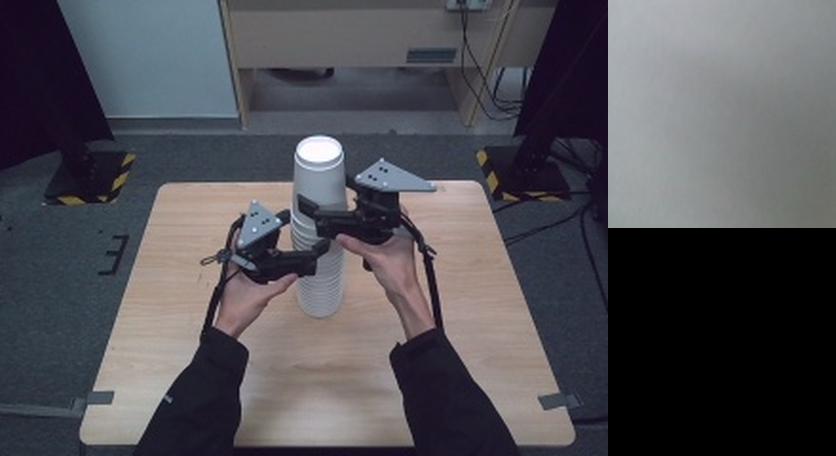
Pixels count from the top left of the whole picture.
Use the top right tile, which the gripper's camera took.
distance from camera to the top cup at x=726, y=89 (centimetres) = 6.0
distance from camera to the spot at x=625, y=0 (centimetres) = 5.9
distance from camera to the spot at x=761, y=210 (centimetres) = 6.5
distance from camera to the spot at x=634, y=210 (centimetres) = 6.7
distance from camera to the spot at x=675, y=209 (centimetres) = 6.5
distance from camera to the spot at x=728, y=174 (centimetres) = 6.3
